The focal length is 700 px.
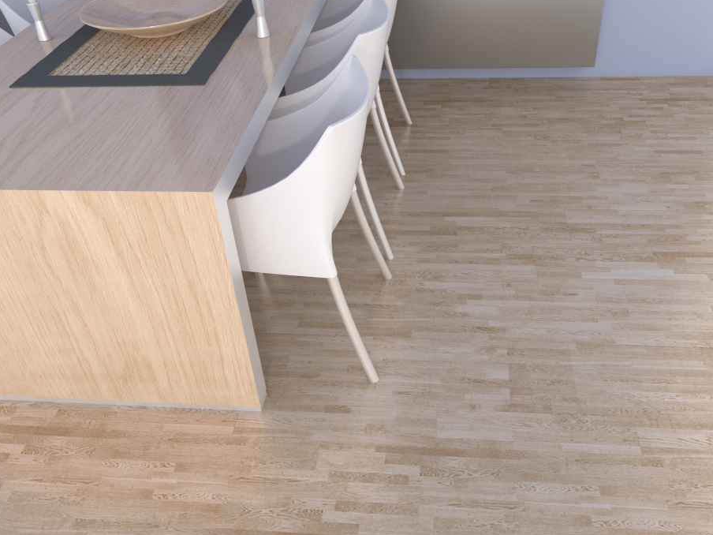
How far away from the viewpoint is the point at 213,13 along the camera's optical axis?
252 cm

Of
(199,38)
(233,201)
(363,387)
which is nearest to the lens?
(233,201)

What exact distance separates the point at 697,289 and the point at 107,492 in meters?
1.87

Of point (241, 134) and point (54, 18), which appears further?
point (54, 18)

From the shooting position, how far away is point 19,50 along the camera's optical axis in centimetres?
233

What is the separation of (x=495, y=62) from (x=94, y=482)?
2750 mm

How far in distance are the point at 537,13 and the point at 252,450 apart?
2.58m

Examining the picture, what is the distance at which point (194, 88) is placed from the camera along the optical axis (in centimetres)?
199

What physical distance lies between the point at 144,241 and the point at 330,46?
122cm

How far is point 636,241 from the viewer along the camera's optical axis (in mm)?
2478

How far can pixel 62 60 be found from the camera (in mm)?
2228

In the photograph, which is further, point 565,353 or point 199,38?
point 199,38

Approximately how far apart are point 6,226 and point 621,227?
6.58ft

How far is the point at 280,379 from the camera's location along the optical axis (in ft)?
6.76

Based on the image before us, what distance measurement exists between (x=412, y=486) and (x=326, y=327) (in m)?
0.65

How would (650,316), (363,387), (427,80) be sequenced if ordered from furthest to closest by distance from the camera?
(427,80) → (650,316) → (363,387)

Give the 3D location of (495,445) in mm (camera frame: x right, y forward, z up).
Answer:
(364, 1819, -466)

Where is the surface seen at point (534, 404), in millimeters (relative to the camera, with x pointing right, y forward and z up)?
(492, 1920, -378)

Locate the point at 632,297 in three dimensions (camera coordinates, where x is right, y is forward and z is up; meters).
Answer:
(0.89, 2.24, -0.10)

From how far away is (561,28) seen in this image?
3.42 metres

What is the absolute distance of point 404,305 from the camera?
7.50ft

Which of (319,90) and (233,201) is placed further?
(319,90)

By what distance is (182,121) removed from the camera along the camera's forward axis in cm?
183
